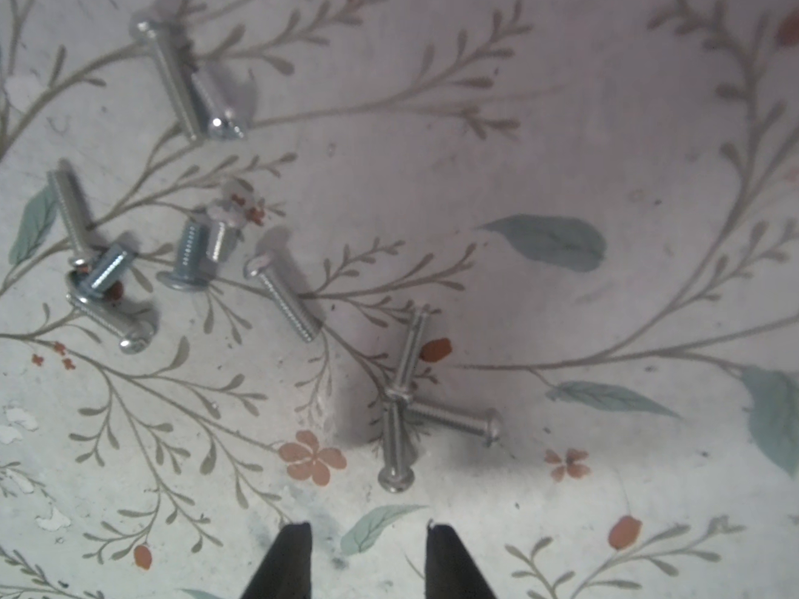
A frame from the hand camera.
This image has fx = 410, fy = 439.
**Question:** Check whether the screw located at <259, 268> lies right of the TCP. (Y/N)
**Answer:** N

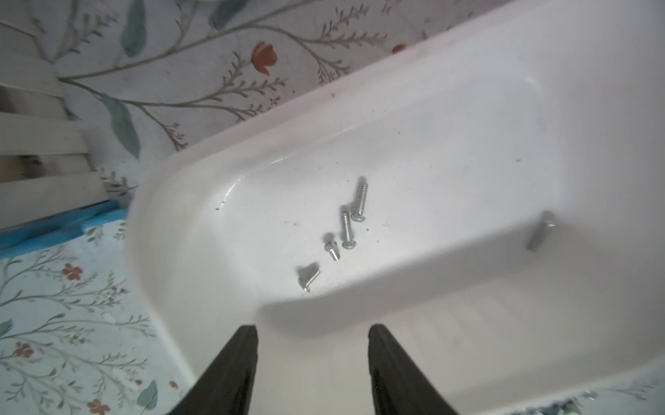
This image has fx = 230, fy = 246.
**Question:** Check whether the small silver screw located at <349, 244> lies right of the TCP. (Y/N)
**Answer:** Y

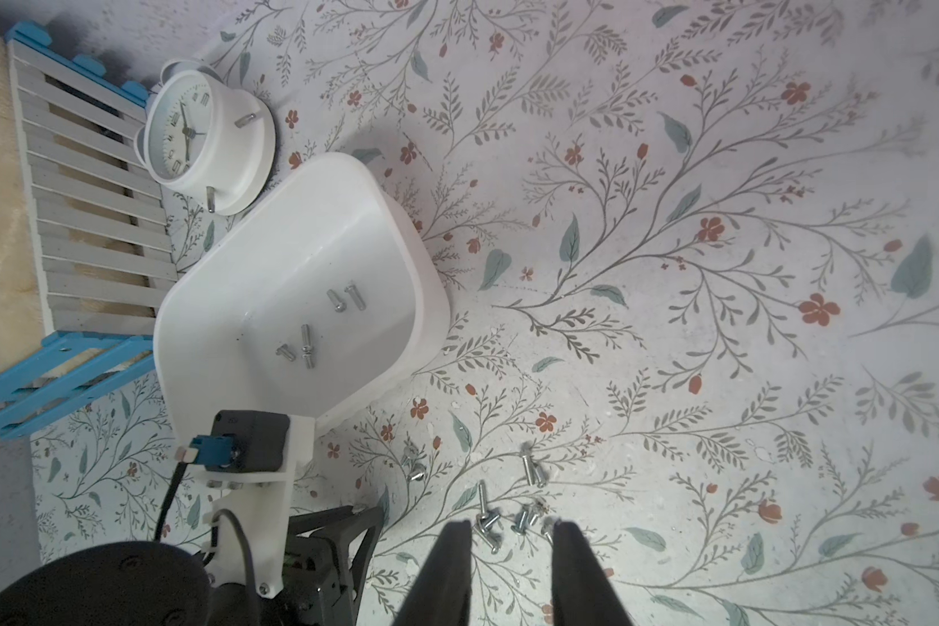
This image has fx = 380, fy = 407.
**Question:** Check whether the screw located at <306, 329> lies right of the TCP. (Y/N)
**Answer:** N

